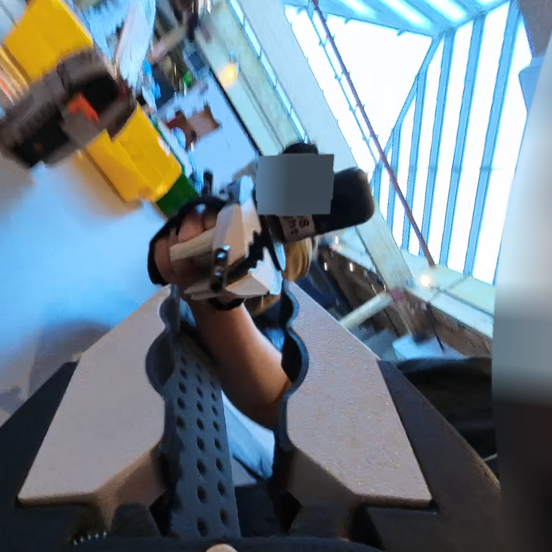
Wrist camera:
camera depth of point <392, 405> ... 8.1 centimetres.
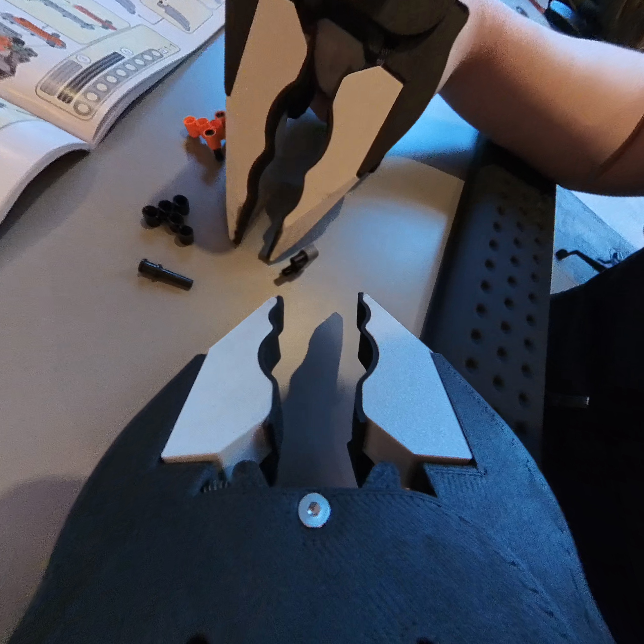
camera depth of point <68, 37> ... 14.3 centimetres.
